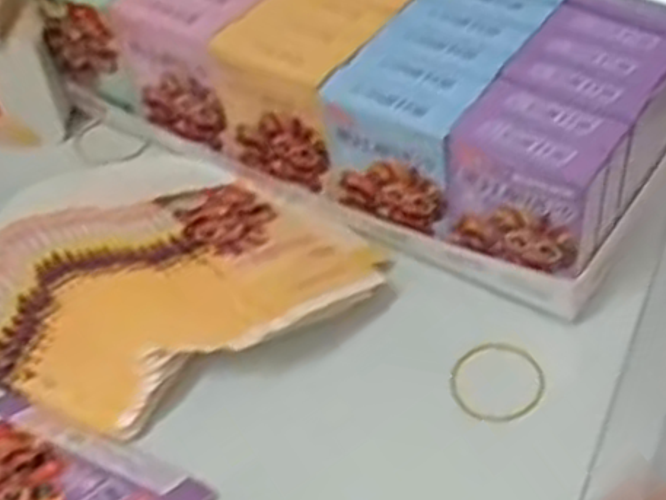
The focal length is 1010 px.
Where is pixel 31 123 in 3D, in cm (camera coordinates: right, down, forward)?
(-17.2, -7.2, 59.7)

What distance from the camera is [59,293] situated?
1.609ft

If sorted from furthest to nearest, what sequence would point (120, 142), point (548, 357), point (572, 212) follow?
point (120, 142) → point (548, 357) → point (572, 212)

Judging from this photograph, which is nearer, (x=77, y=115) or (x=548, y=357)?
(x=548, y=357)

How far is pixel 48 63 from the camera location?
1.943 ft

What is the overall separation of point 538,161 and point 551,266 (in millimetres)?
58

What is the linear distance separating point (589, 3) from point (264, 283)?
0.681ft

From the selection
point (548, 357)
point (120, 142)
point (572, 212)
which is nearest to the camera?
point (572, 212)

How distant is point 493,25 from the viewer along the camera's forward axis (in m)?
0.479

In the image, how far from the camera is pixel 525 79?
0.450m

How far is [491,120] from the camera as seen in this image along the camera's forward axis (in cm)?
42.9

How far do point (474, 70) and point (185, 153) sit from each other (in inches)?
7.65

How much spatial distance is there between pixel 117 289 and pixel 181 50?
0.410 ft

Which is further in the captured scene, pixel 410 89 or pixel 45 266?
pixel 45 266

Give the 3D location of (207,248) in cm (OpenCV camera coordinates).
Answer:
(-6.0, 0.0, 48.9)

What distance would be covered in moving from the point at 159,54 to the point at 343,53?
103 mm

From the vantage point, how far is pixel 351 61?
18.62 inches

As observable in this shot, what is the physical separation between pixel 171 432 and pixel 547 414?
0.172m

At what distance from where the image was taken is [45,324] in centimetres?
48.4

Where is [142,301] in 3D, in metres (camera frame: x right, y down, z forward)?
(-0.088, 0.024, 0.475)

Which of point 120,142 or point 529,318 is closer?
point 529,318

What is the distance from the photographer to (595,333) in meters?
0.467

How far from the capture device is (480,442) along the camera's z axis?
0.442 meters
